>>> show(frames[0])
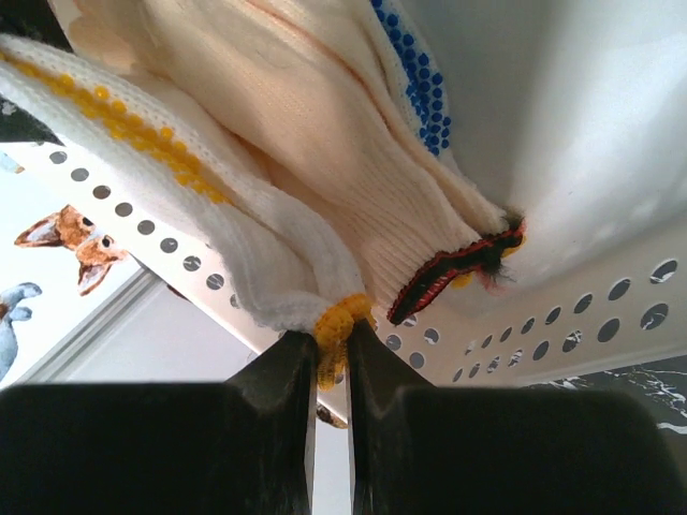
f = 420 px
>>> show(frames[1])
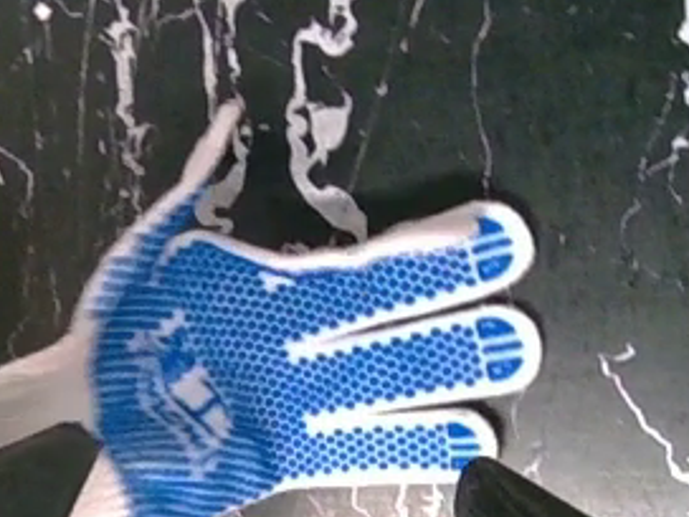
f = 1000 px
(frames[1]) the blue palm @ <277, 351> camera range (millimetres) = 345
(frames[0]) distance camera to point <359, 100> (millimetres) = 118
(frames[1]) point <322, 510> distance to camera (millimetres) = 351
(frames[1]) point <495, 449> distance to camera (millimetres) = 319
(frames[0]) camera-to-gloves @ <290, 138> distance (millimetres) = 134
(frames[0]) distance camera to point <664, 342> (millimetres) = 104
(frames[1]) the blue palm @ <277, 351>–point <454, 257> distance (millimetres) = 70
